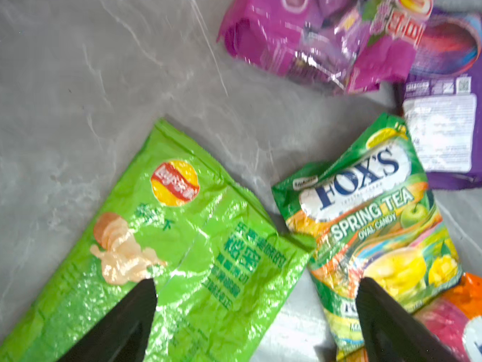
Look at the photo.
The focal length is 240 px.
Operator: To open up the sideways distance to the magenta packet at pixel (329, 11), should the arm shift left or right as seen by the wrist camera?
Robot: left
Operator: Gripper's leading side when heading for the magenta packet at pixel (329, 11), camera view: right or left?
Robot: right
